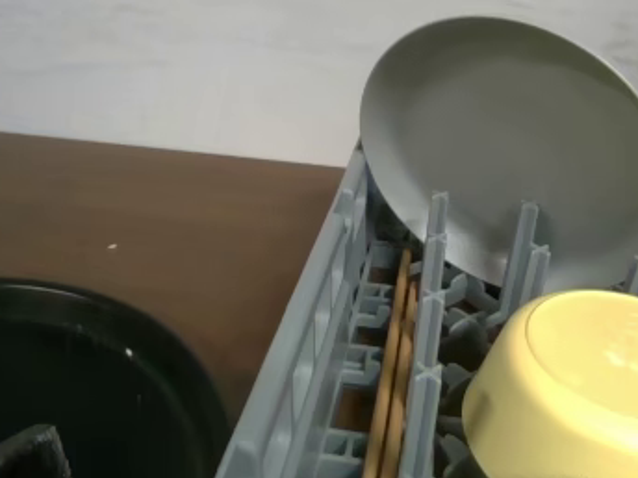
Q: Is pixel (x=318, y=412) set back farther from the camera than pixel (x=319, y=78)? Answer in JSON.
A: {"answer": false}
Q: Is pixel (x=505, y=354) set back farther from the camera than pixel (x=258, y=226)? Answer in JSON.
A: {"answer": false}
Q: Is pixel (x=496, y=215) set back farther from the camera than pixel (x=575, y=423)? Answer in JSON.
A: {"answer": true}
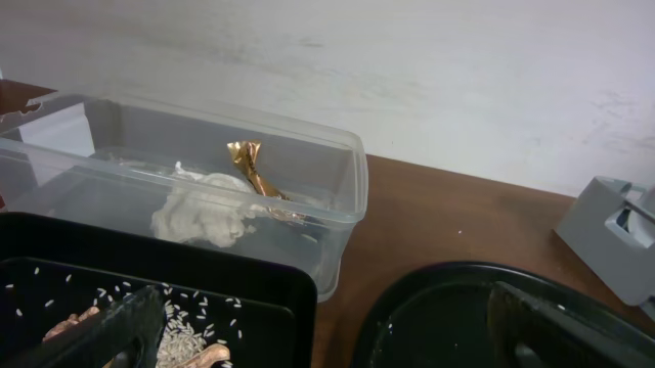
Q: Is pixel (x=517, y=113) set back farther from the camera than pixel (x=548, y=253)? Answer in JSON.
A: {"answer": true}
Q: Is pixel (x=24, y=198) set back farther from the camera than pixel (x=514, y=116)? Answer in JSON.
A: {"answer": false}
Q: Is pixel (x=610, y=143) set back farther from the camera than pixel (x=587, y=49)? Answer in JSON.
A: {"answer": true}
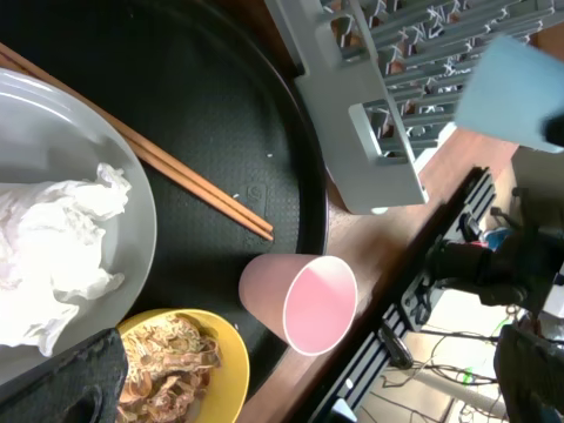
Q: Is pixel (x=64, y=44) set back farther from the camera than pixel (x=197, y=176)? Answer in JSON.
A: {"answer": false}
Q: Is pixel (x=402, y=336) set back farther from the camera than pixel (x=507, y=76)? Answer in JSON.
A: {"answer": true}
Q: Is pixel (x=498, y=109) set back farther from the camera than pixel (x=338, y=92)? Answer in JSON.
A: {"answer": false}
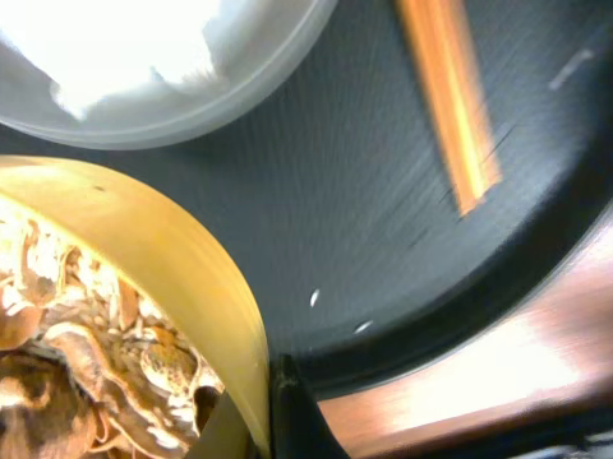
Q: Is pixel (x=385, y=301) set back farther from the camera than pixel (x=497, y=23)? Answer in JSON.
A: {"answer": true}
Q: Is pixel (x=302, y=417) set back farther from the camera than pixel (x=325, y=254)? Answer in JSON.
A: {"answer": false}
Q: Is pixel (x=516, y=98) set back farther from the camera than pixel (x=310, y=360)? Answer in JSON.
A: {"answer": false}
